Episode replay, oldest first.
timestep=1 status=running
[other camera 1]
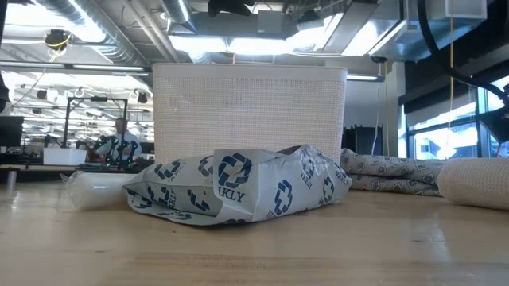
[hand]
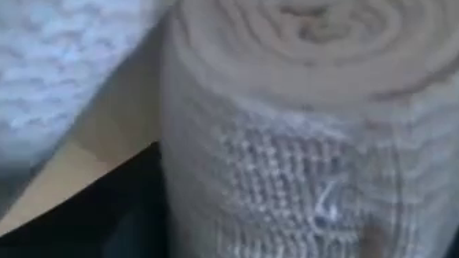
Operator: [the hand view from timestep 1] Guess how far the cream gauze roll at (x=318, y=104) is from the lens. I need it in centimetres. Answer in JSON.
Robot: {"value_cm": 5.8}
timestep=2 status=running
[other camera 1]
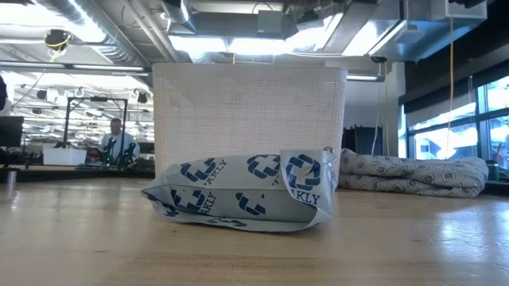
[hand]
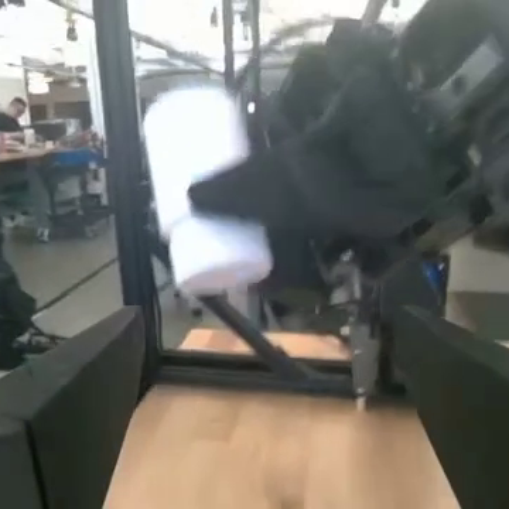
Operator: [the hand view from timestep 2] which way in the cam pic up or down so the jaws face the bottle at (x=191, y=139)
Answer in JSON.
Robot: {"value": "up"}
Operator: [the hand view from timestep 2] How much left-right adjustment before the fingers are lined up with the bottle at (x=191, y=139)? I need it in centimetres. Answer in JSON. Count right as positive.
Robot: {"right_cm": -2.7}
